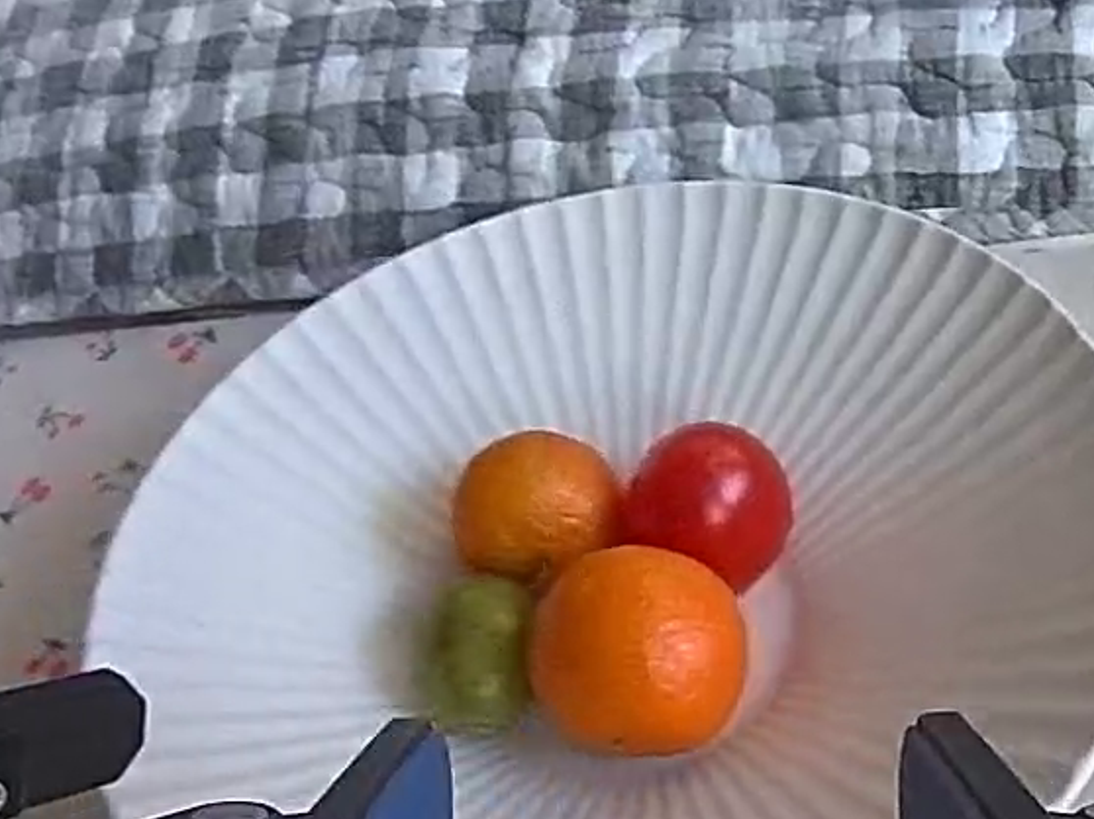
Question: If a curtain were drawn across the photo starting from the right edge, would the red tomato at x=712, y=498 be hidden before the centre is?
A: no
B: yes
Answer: B

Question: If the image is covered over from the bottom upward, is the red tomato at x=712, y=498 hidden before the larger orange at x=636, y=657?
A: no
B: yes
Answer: A

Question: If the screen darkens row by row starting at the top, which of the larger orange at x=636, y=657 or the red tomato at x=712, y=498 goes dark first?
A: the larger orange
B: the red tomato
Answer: B

